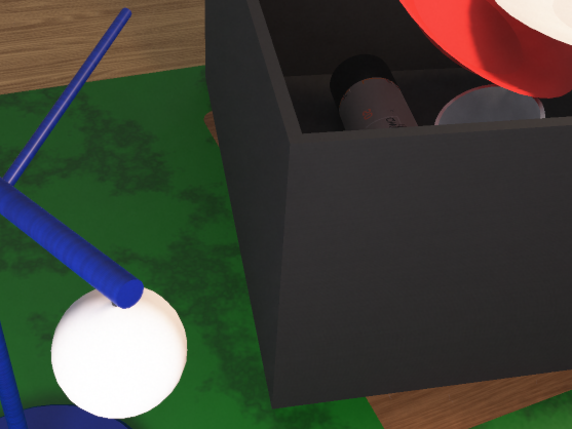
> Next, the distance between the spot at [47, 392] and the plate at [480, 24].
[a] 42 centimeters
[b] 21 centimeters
a
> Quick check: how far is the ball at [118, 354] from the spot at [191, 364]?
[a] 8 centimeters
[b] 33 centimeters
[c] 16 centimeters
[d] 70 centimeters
b
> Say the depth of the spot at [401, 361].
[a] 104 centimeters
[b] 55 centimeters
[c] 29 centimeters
b
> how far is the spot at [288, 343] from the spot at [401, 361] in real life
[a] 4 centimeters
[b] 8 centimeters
b
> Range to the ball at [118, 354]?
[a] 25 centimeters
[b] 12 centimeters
a
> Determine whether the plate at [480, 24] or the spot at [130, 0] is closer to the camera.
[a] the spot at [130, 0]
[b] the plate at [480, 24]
b
